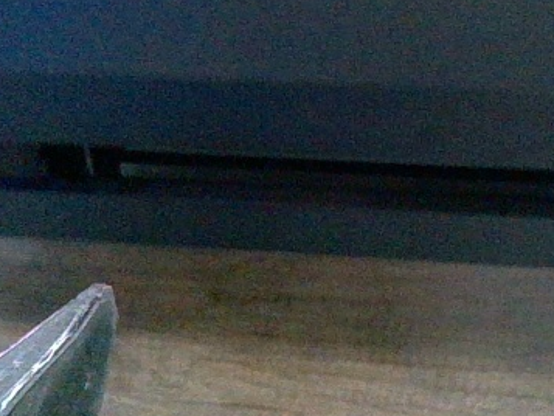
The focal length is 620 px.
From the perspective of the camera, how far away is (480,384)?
32.1 cm

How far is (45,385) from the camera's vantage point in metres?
0.084

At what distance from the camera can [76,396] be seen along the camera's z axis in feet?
0.304

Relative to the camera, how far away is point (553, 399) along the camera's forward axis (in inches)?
12.33

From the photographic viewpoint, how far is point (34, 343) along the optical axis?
0.087 meters
